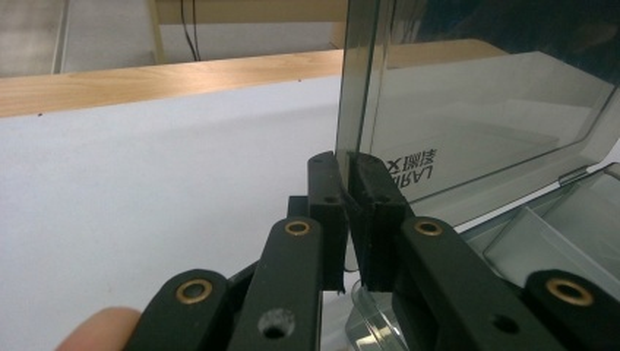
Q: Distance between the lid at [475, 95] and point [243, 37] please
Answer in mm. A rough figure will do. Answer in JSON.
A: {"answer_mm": 2142}
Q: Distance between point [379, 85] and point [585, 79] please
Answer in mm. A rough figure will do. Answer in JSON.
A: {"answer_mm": 150}
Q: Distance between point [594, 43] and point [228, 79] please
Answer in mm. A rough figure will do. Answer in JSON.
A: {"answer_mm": 285}
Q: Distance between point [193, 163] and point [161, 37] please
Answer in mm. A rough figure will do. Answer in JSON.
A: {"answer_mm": 1382}
